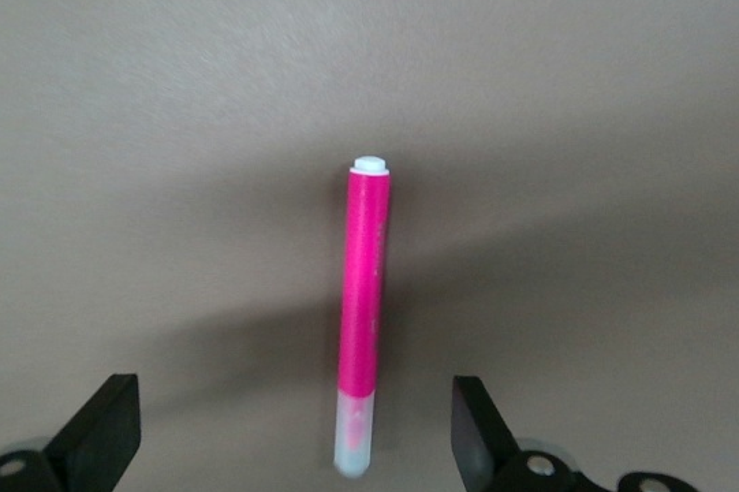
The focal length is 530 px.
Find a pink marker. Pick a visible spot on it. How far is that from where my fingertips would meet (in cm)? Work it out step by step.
Where the fingertips would meet: pixel (297, 387), depth ≈ 16.4 cm
Pink marker: pixel (362, 319), depth ≈ 20.6 cm
Ahead = object depth - fingertip depth = 20.6 - 16.4 = 4.2 cm
Right of the fingertips ≈ 2.3 cm
Down from the fingertips ≈ -1.1 cm
Distance = √(ahead² + right² + down²) = √(4.2² + 2.3² + (-1.1)²) = 4.9 cm
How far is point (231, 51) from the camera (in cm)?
20.1
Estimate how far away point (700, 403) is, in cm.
22.9
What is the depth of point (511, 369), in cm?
22.5
